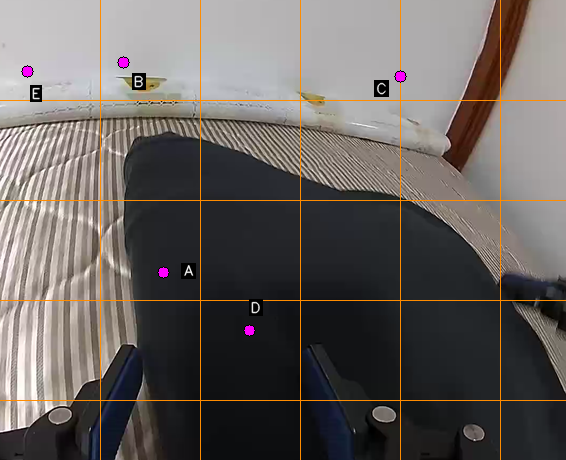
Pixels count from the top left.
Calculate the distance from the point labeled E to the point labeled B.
approximately 5.1 inches
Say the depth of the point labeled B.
approximately 13.8 inches
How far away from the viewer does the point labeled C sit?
approximately 22.2 inches
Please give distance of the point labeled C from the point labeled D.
approximately 23.9 inches
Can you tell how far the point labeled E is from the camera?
approximately 11.3 inches
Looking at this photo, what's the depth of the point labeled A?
approximately 5.6 inches
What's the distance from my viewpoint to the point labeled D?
approximately 5.2 inches
